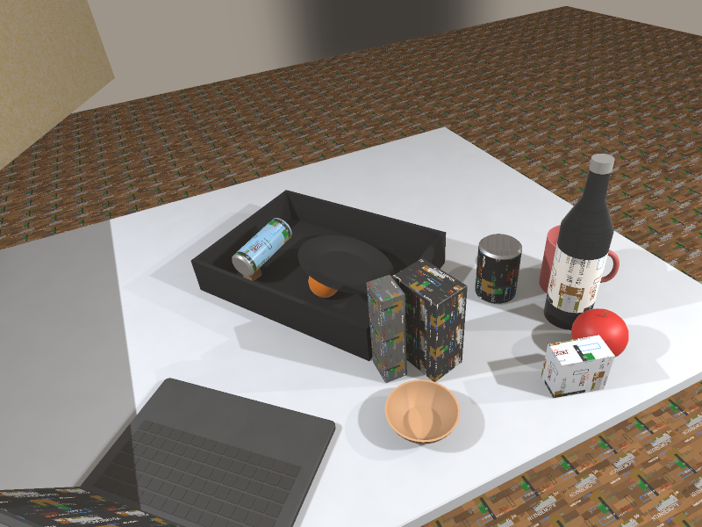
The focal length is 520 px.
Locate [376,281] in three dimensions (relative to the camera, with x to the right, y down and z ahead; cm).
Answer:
(3.6, 2.6, 75.3)

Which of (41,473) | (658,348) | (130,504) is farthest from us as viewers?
(658,348)

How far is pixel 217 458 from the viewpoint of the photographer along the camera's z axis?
2.385 feet

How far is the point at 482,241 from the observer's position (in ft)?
3.003

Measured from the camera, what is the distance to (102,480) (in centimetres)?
71.6

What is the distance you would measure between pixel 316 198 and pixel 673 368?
2.431 feet

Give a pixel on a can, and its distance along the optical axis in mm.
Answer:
[261, 247], 1016 mm

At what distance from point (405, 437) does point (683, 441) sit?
1366 mm

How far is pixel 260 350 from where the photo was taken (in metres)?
0.904

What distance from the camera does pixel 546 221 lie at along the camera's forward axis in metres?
1.139

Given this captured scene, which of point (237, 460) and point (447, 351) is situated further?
point (447, 351)

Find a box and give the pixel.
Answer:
[388,328]

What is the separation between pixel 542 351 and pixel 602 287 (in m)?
0.211

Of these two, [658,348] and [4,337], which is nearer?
[658,348]

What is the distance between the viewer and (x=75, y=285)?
3.598 ft

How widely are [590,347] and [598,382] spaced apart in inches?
2.41

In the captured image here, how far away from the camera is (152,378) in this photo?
2.866 feet

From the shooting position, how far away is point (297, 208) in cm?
119.8

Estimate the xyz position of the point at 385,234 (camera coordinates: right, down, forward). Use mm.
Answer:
(73, -62, 1089)
